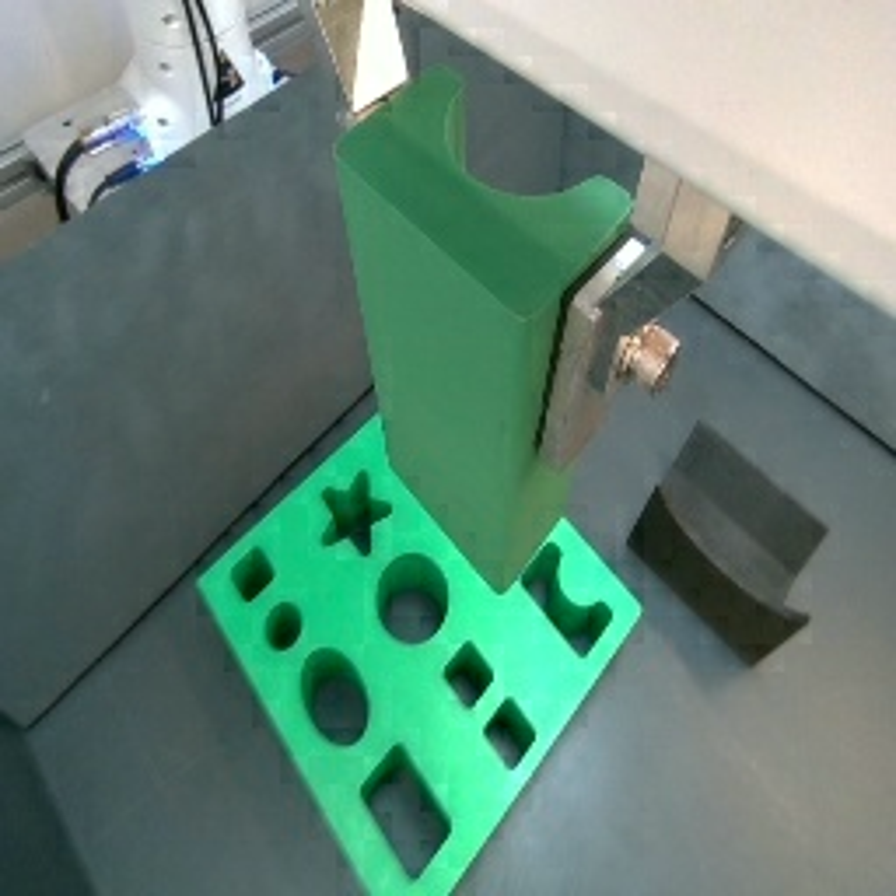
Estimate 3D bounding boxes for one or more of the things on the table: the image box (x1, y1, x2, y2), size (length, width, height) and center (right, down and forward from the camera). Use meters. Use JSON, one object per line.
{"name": "black curved block", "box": [630, 424, 826, 665], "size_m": [0.117, 0.114, 0.063], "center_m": [0.230, 0.050, 0.445]}

